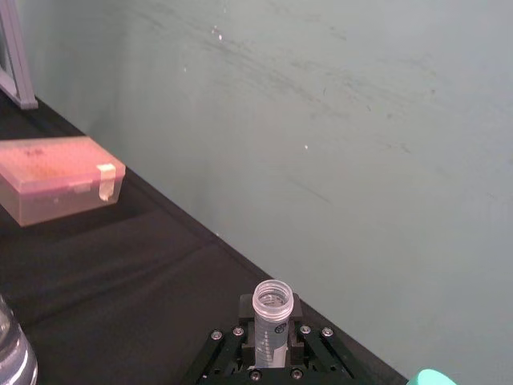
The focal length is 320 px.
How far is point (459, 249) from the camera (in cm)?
60.0
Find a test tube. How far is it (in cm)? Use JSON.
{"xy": [273, 298], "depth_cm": 14.7}
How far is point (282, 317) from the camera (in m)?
0.14
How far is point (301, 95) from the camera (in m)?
0.69
